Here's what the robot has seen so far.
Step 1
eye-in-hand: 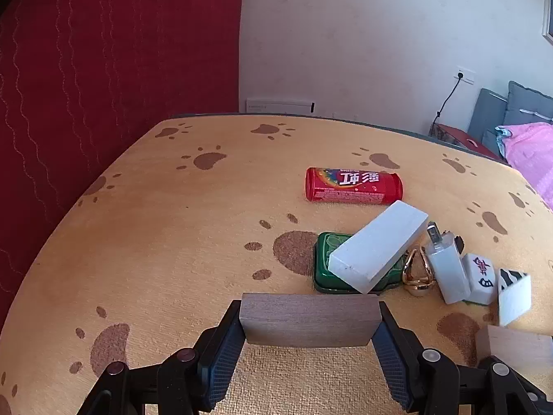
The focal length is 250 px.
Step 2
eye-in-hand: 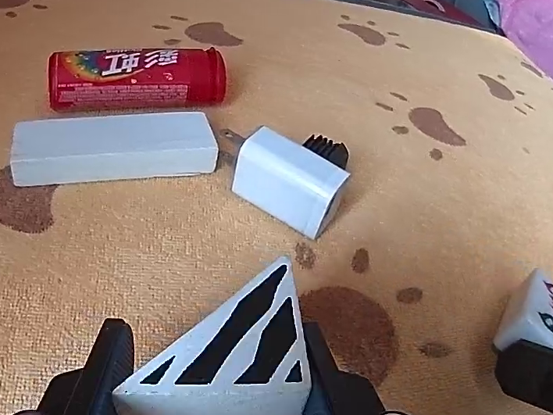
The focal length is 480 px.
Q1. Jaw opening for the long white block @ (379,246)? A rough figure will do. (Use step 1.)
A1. 3 centimetres

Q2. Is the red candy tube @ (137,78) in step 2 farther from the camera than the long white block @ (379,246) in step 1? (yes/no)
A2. yes

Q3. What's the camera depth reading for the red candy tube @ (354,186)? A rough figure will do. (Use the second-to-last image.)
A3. 22 centimetres

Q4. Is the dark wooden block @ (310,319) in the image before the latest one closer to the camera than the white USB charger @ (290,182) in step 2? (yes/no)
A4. yes

